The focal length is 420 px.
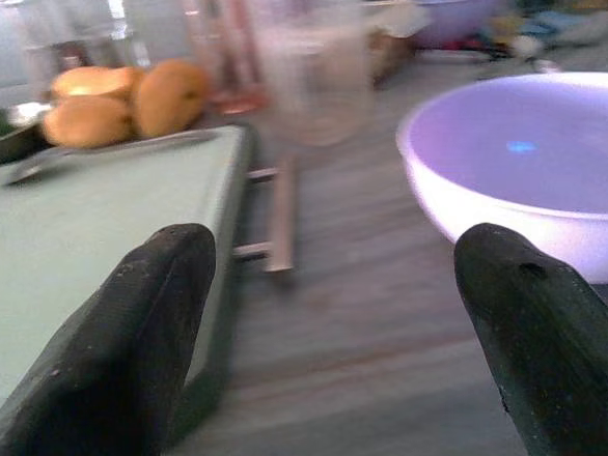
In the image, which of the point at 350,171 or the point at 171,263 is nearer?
the point at 171,263

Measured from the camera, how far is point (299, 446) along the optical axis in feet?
0.514

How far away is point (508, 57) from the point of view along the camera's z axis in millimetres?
444

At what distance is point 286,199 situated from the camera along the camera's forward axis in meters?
0.268

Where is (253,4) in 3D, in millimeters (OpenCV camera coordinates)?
(-36, -162, 308)

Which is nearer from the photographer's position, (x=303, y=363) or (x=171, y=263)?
(x=171, y=263)

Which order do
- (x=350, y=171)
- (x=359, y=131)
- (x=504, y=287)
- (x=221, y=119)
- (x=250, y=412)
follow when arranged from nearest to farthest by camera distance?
(x=504, y=287)
(x=250, y=412)
(x=350, y=171)
(x=359, y=131)
(x=221, y=119)

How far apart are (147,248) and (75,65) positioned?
0.596m

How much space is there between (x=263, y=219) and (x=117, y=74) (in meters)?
0.304

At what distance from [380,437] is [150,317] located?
119 millimetres

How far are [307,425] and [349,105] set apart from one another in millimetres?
258

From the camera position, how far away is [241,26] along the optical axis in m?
0.425

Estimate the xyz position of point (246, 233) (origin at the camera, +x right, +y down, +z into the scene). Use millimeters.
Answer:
(-34, 4, 258)

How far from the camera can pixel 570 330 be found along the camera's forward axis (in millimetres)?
60

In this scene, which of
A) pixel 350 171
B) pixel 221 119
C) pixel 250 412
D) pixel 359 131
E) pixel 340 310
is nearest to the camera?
pixel 250 412

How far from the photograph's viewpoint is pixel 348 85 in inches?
13.38

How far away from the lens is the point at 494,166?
0.235 m

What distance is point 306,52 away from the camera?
312 mm

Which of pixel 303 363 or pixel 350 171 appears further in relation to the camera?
pixel 350 171

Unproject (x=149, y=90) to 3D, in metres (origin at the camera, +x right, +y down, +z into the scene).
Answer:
(-0.147, -0.131, 0.410)

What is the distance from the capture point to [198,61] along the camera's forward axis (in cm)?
46.2

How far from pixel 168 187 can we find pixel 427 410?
0.737 feet

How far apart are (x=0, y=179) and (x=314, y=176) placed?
275 mm
